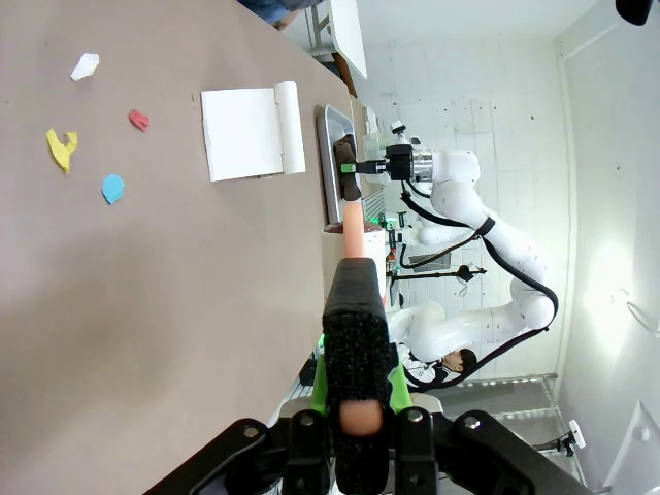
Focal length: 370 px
(1) Does the scraps located at 60,147 appear closer to the camera than the stand located at 248,133 in this picture? Write 1 for yes and 0 for no.
Solution: 1
(2) hey which is further back, the surface at 540,65 or the surface at 169,71
Solution: The surface at 540,65
(3) Farther one, the surface at 542,359 or the surface at 645,259?
Solution: The surface at 542,359
(4) If you measured from the camera, would the surface at 77,428 or the surface at 564,256 be closer?
Solution: The surface at 77,428
(5) How far is the surface at 169,71 to the scraps located at 60,147, in m?
Solution: 0.16 metres
(6) Is the surface at 509,106 less than 1 metre from the camera? Write 1 for yes and 0 for no.
Solution: 0
